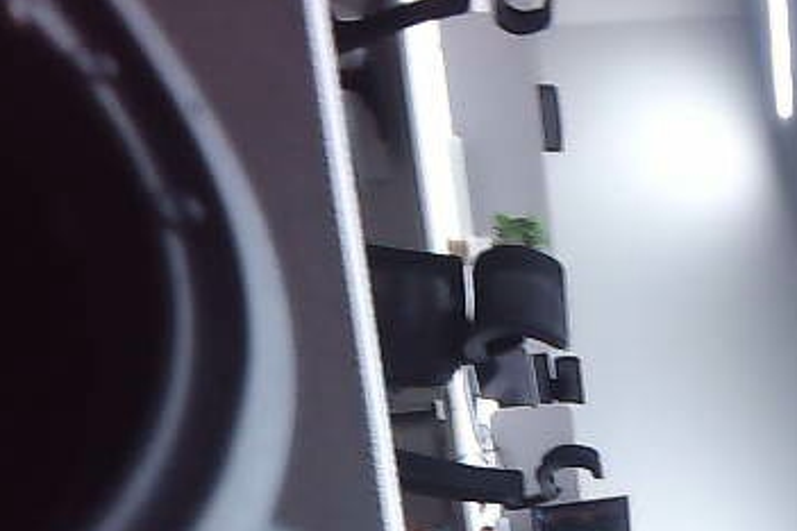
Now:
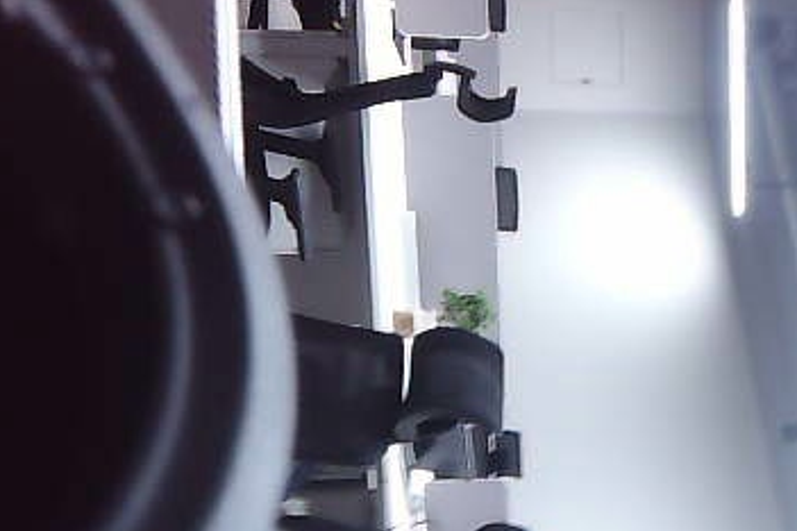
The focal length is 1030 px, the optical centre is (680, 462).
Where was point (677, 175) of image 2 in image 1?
[718, 80]
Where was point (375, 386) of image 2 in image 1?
[441, 309]
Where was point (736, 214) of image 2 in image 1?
[782, 116]
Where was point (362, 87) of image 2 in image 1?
[397, 10]
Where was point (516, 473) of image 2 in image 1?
[578, 399]
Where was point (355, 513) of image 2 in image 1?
[426, 444]
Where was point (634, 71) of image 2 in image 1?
out of view
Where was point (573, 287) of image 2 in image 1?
[621, 205]
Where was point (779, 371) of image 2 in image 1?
out of view
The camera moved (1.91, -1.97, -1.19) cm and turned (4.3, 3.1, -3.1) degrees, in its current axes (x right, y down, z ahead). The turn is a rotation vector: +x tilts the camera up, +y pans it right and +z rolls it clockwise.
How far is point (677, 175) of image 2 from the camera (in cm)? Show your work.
In image 1: (718, 80)
Lens distortion: small
Corrected for the turn = (718, 80) rotated by (-4.3, -3.1, 3.1) degrees = (680, 167)
Shift in y = 167 - 175 = -8 px, too small to triangulate
Depth by eye ≈ 470.6 cm
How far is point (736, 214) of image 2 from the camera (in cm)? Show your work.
In image 1: (782, 116)
Lens distortion: small
Corrected for the turn = (782, 116) rotated by (-4.3, -3.1, 3.1) degrees = (740, 206)
Shift in y = 206 - 214 = -8 px, too small to triangulate
Depth by eye ≈ 465.4 cm
